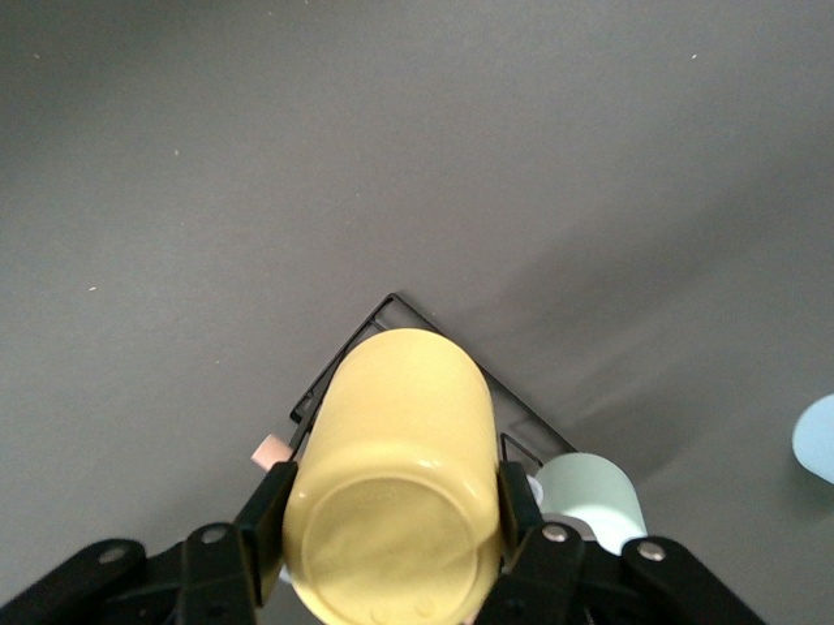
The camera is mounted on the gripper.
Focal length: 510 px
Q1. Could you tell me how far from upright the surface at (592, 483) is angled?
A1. 9°

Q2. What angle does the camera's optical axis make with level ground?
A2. 78°

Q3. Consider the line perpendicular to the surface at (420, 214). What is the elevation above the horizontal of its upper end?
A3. 90°

